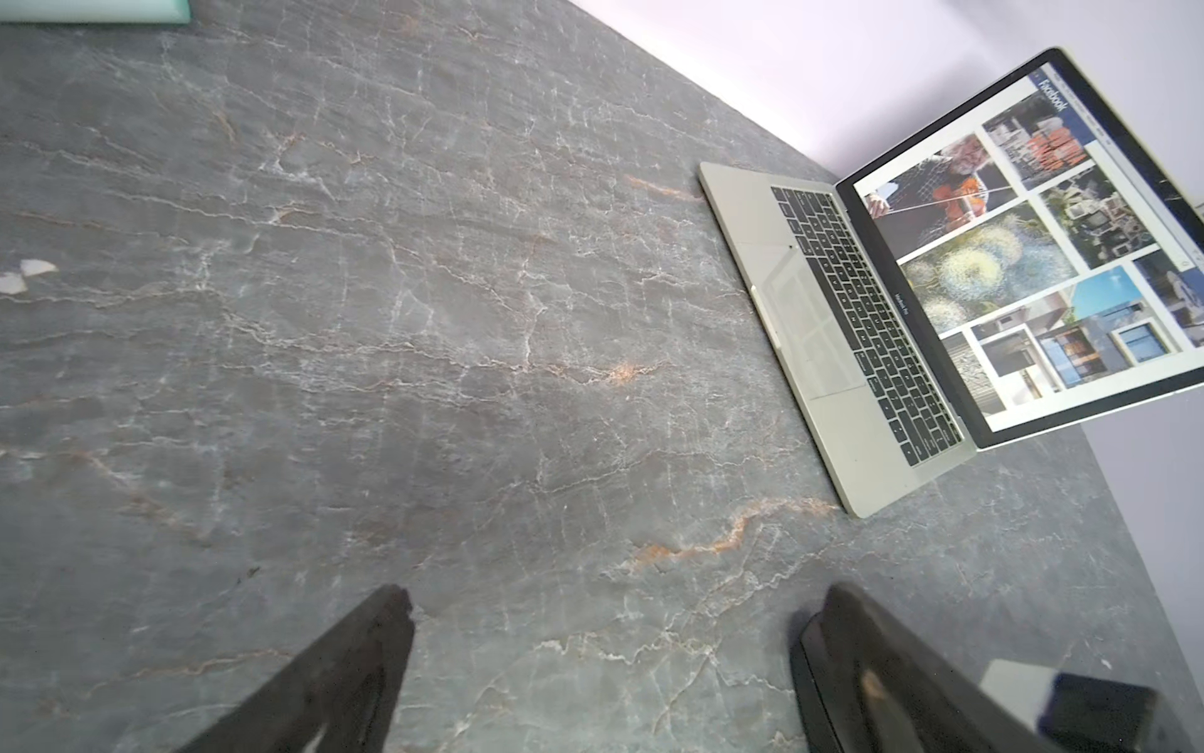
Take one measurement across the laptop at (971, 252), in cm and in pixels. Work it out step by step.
Physical span: about 30.3 cm
Edges: (923, 130), (1043, 432)
Apparent span = sqrt((1043 - 923)^2 + (432 - 130)^2) = 325 px
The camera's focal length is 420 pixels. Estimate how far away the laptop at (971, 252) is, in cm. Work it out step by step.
Distance from the camera = focal length * physical span / apparent span = 420 * 30.3 / 325 = 39.2 cm
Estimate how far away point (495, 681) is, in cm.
17.7
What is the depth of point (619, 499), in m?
0.23
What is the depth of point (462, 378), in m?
0.22
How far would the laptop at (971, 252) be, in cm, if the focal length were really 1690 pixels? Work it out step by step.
Distance from the camera = focal length * physical span / apparent span = 1690 * 30.3 / 325 = 157.6 cm
